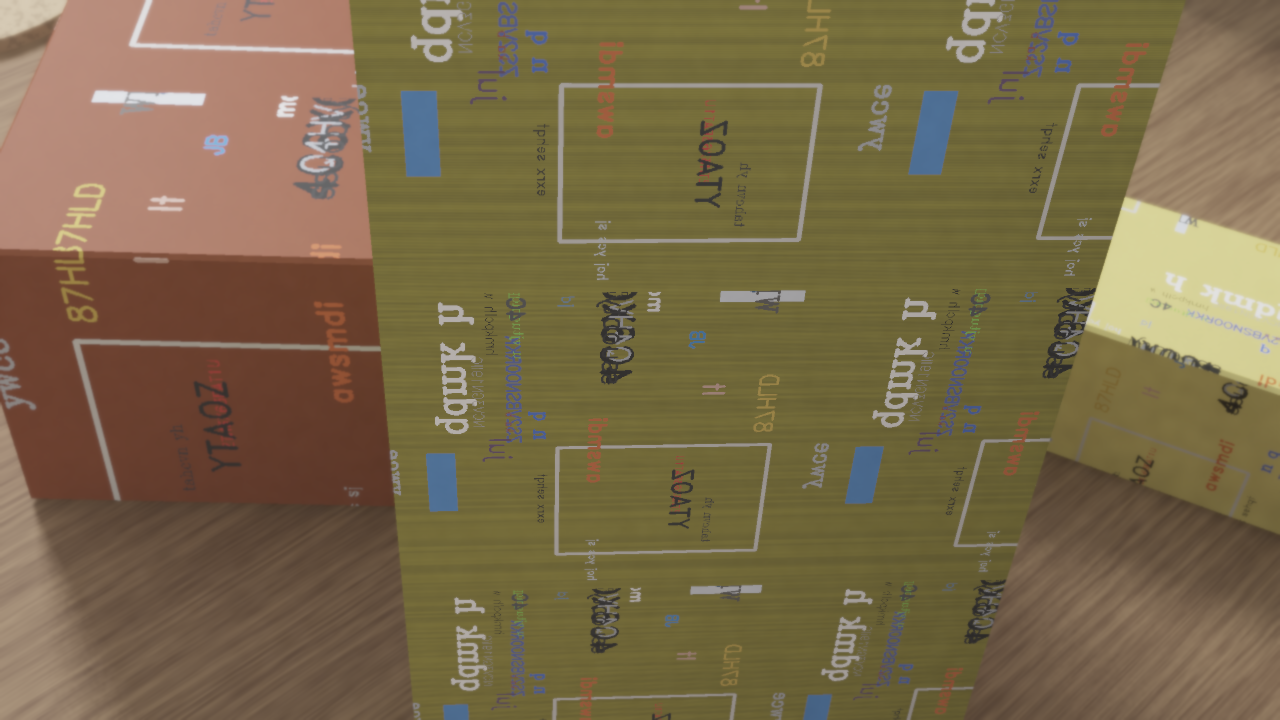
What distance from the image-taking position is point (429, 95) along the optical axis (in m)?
0.171

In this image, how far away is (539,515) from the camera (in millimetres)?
218

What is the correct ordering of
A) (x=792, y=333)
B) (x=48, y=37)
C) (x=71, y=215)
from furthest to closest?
(x=48, y=37)
(x=71, y=215)
(x=792, y=333)

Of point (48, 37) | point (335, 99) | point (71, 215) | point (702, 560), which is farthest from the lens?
point (48, 37)

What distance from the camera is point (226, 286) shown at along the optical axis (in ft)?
0.937

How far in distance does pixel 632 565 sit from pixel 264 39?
156 millimetres

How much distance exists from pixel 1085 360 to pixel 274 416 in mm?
156

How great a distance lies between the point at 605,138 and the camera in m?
0.176

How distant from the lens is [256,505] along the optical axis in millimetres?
325

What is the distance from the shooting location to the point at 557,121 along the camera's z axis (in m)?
0.174

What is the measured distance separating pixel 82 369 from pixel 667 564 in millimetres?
130

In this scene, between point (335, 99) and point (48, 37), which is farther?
point (48, 37)

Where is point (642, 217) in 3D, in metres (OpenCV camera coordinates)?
(0.000, -0.016, 0.184)

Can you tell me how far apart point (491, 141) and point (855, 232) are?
0.043 meters

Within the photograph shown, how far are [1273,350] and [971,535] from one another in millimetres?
121

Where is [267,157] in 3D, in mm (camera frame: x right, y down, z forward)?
(-68, -37, 302)

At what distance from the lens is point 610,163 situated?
0.179 meters

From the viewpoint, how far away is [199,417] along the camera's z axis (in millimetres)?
308

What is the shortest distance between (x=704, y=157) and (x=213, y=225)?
5.32 inches

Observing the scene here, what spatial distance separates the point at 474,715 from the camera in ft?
0.815

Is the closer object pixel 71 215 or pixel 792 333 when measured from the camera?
pixel 792 333

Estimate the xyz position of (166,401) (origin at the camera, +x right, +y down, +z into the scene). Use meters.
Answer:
(-0.087, 0.008, 0.305)

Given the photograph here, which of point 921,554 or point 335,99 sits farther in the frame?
point 335,99
